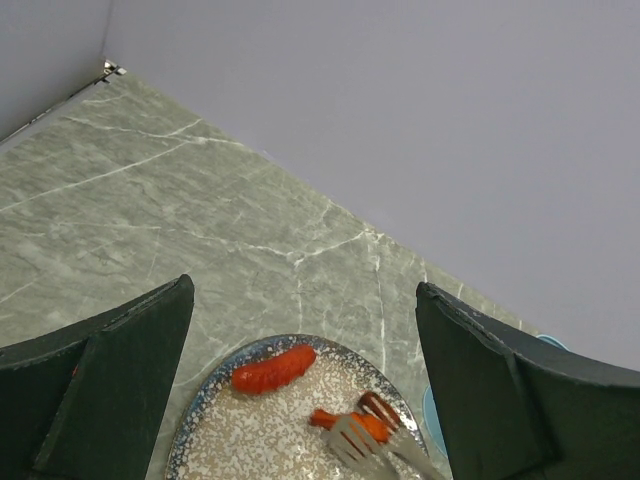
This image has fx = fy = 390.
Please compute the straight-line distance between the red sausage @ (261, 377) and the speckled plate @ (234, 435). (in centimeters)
Approximately 5.2 centimeters
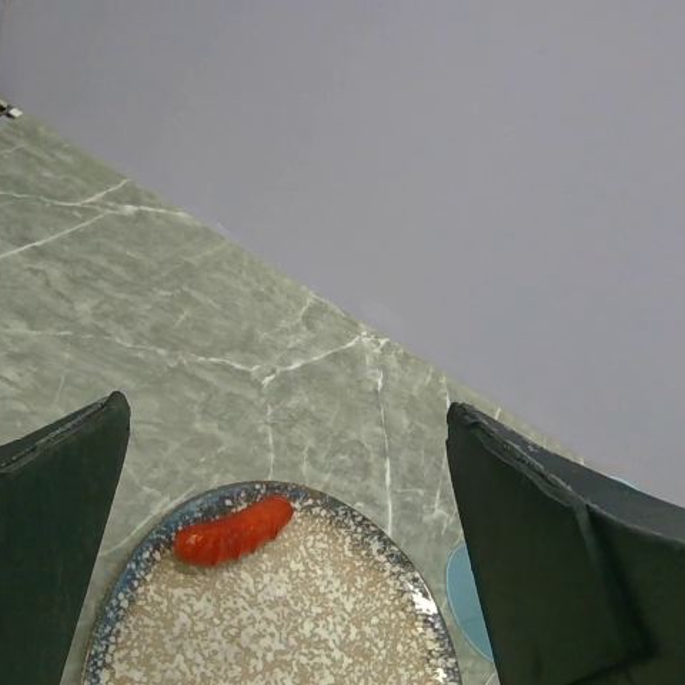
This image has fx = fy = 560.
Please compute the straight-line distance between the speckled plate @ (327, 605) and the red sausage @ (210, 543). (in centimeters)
Approximately 11.0 centimeters
